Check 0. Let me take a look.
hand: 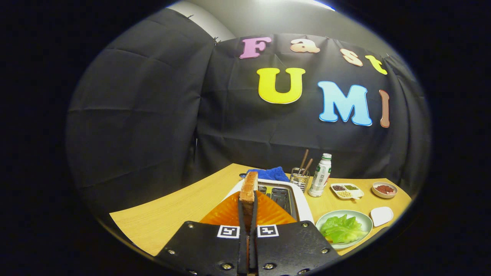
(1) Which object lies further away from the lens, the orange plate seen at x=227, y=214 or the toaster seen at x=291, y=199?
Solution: The toaster
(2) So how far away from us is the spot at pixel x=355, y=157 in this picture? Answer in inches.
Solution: 21.6 inches
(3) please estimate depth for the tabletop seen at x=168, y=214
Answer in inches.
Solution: 10.0 inches
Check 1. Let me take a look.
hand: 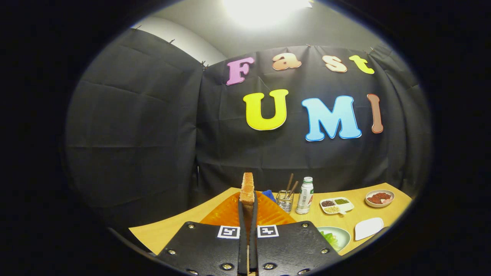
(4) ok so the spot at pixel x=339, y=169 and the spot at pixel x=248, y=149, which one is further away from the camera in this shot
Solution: The spot at pixel x=248, y=149
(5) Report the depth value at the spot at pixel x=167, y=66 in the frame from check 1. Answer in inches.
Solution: 25.9 inches
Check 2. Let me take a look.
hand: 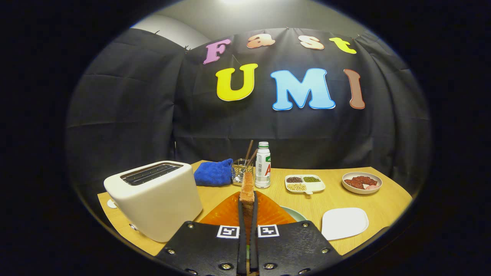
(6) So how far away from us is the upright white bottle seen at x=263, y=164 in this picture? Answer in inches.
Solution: 17.8 inches
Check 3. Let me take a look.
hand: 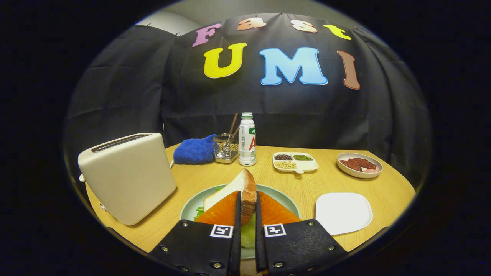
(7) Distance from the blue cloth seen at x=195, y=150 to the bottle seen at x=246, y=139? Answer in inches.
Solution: 8.1 inches
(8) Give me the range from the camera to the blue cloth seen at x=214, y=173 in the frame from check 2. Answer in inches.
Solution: 19.4 inches
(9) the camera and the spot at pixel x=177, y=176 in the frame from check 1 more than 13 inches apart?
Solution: Yep
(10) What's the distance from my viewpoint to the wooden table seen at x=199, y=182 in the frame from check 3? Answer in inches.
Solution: 12.9 inches
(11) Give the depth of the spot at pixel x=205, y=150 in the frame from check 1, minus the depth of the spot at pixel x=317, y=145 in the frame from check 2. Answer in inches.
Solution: 14.5 inches
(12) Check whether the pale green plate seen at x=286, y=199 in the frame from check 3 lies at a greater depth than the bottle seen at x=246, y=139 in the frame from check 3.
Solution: Nope
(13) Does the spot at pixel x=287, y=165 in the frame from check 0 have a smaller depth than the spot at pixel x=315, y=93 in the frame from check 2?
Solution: Nope
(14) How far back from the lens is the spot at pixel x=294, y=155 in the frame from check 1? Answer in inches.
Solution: 27.9 inches
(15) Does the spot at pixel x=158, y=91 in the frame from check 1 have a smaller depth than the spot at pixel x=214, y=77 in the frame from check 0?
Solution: Yep
